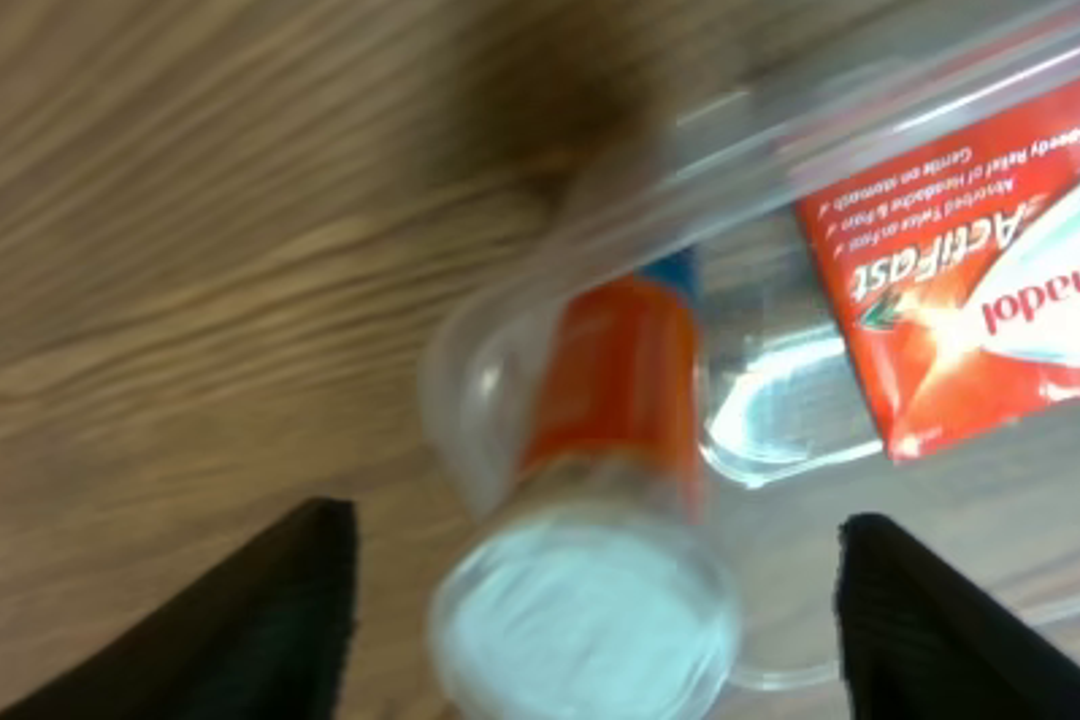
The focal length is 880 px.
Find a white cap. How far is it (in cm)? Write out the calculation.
Pixel: (586, 610)
Edges: (434, 610), (737, 610)
Size in the image = 737 - 434 = 303 px
Actual size: about 3.5 cm
Distance = focal length * actual size / size in the image = 880 * 3.5 / 303 = 10.2 cm
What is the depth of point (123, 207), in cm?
24.7
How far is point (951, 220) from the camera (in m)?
0.19
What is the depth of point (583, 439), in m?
0.11
